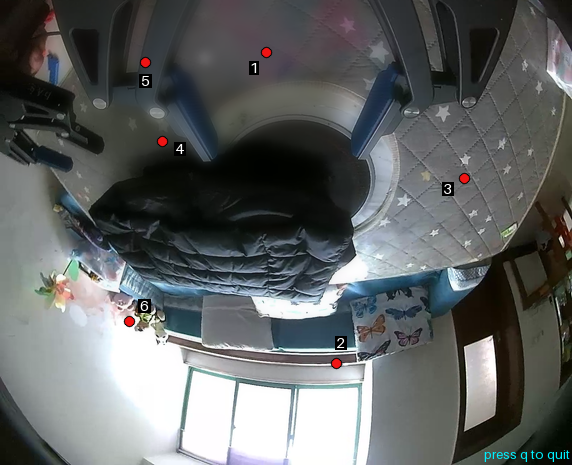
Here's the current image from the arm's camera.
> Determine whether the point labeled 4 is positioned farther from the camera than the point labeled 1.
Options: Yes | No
Yes
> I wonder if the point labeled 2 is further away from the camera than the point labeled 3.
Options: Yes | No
Yes
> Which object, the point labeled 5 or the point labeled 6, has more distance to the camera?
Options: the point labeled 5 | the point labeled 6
the point labeled 6
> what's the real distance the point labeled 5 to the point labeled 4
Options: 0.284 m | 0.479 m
0.284 m
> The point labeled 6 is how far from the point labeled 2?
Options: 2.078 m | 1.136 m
2.078 m
